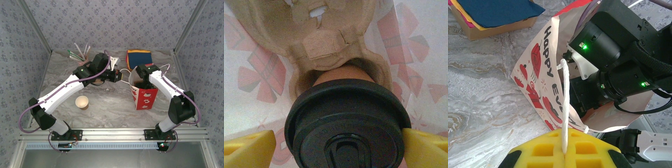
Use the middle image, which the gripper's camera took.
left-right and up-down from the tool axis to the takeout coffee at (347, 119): right: 0.5 cm, up: 2.1 cm
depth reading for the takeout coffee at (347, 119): 7.8 cm
